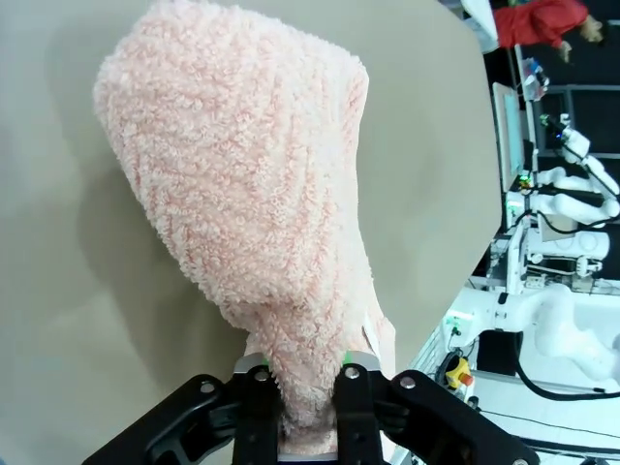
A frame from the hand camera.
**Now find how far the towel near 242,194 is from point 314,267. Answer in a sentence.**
The towel near 242,194 lies at a distance from point 314,267 of about 3 cm.

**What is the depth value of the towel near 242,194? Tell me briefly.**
The towel near 242,194 is at a depth of 10 cm.

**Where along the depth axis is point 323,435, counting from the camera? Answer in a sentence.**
As far as I can tell, point 323,435 is 10 cm from the camera.

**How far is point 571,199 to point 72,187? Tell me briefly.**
The straight-line distance between point 571,199 and point 72,187 is 216 cm.

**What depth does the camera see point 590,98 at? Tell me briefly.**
The distance between the lens and point 590,98 is 311 cm.

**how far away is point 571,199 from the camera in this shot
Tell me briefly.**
In camera coordinates, point 571,199 has a depth of 159 cm.

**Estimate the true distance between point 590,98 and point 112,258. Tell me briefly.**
The straight-line distance between point 590,98 and point 112,258 is 498 cm.

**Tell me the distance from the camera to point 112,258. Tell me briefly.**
The camera sees point 112,258 at a depth of 17 cm.

